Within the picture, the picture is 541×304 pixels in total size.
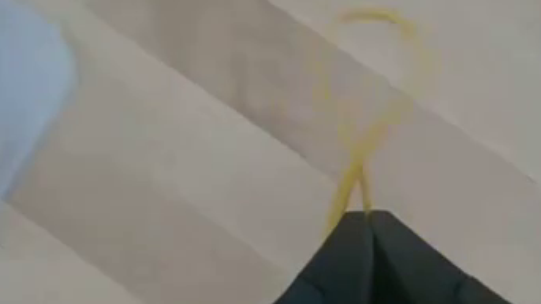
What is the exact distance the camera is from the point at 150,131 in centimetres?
22.9

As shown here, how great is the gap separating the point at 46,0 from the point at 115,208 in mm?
98

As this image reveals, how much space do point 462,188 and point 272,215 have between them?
0.08 m

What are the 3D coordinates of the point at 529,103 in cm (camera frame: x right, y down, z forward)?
(10.9, -2.1, 20.7)

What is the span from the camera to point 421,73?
0.699 feet

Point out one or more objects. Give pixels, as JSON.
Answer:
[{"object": "yellow rubber band", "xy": [373, 93]}]

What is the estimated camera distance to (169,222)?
0.745ft

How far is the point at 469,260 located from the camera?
210mm

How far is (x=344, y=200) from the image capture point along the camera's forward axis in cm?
21.7

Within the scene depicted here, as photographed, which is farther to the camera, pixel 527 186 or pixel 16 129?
pixel 16 129

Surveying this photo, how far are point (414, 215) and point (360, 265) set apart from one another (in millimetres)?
146

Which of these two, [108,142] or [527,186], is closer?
[527,186]

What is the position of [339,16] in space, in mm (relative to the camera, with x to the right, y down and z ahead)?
(30, -58, 218)

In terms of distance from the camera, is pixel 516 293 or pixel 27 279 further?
pixel 27 279

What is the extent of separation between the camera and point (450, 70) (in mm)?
212

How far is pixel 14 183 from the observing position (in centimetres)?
23.6

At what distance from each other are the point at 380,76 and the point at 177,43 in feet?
0.29

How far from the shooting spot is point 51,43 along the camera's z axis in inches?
9.25
